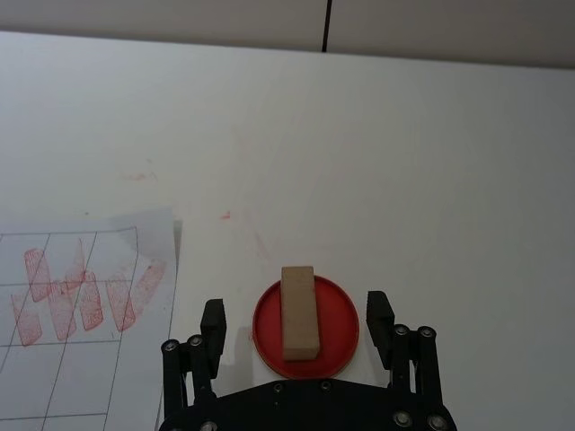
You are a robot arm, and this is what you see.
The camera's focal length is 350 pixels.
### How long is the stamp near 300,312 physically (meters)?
0.055

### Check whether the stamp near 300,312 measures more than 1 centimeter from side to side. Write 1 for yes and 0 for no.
1

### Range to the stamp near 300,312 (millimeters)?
206

